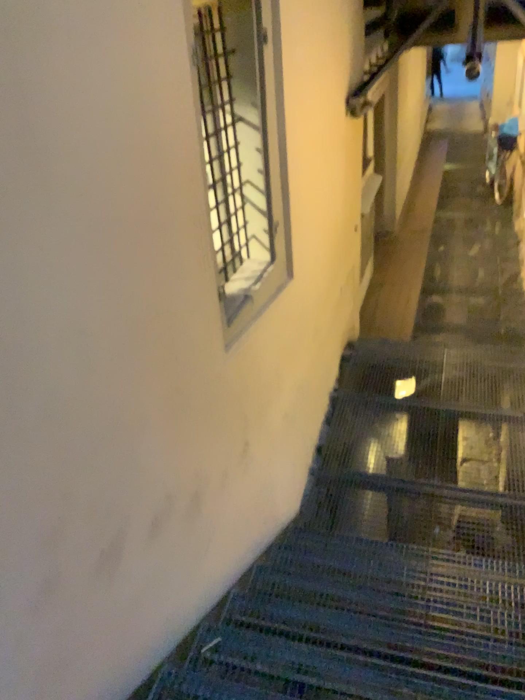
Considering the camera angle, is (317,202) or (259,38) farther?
(317,202)

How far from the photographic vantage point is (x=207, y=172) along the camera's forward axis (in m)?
3.12

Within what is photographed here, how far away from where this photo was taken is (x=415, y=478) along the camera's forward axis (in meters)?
4.02

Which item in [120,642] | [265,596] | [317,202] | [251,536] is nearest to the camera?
[120,642]

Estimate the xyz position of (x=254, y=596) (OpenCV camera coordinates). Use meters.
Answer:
(-0.03, 1.17, 2.67)

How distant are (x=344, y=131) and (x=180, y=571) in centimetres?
351

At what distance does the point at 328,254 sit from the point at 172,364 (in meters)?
2.63

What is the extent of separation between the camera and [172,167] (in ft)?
6.70

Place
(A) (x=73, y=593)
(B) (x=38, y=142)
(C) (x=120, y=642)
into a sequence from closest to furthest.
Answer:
(B) (x=38, y=142) < (A) (x=73, y=593) < (C) (x=120, y=642)

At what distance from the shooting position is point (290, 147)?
360 cm

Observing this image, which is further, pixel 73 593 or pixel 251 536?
pixel 251 536

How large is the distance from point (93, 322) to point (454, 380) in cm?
395

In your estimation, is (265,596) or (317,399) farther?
(317,399)

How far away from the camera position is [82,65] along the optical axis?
1.49 meters

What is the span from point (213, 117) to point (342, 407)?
2643mm

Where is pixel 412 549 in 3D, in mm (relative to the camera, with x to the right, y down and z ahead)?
(865, 1183, 3312)

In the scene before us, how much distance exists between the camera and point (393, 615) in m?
2.51

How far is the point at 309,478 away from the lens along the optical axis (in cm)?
425

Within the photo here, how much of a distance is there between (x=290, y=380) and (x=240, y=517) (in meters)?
1.10

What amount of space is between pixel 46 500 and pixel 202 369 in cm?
107

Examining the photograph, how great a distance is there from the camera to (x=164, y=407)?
214 cm

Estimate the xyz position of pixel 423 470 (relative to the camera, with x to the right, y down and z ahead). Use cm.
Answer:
(114, 90, 408)

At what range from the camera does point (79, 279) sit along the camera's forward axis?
1.56 metres
